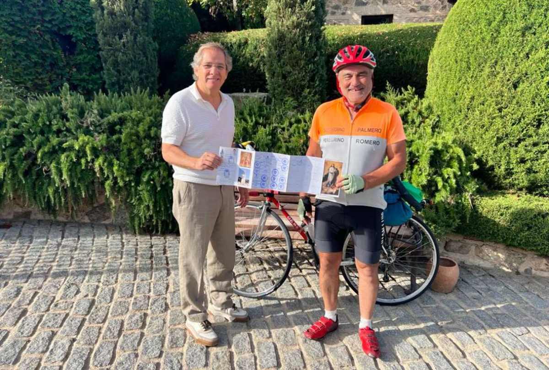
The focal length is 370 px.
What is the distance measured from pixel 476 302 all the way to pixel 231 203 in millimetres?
2486

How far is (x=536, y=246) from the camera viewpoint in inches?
151

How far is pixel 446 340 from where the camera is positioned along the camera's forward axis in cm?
290

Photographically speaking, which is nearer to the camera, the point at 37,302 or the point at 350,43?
the point at 37,302

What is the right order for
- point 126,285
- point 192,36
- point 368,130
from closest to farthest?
1. point 368,130
2. point 126,285
3. point 192,36

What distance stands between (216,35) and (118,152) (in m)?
5.07

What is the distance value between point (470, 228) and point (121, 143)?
4244 mm

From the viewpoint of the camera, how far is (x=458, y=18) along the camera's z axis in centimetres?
466

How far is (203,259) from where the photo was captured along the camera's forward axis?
9.01ft

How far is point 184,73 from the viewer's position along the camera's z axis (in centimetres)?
840

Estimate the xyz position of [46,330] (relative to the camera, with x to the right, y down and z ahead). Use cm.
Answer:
(-177, 113, 289)

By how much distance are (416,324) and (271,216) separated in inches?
61.1

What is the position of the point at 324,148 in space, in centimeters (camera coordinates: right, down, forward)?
(35, -26, 264)

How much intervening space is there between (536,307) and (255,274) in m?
2.66

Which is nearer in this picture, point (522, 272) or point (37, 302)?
point (37, 302)

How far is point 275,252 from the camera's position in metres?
4.29

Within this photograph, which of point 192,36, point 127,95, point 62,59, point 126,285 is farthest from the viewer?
point 192,36

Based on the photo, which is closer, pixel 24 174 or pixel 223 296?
pixel 223 296

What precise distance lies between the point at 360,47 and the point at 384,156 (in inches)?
29.6

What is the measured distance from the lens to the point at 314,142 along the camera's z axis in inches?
109

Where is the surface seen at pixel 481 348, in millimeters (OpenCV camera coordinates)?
(1562, 1236, 2812)

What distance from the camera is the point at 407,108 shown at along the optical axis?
5.14 metres

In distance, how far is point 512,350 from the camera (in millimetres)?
2807
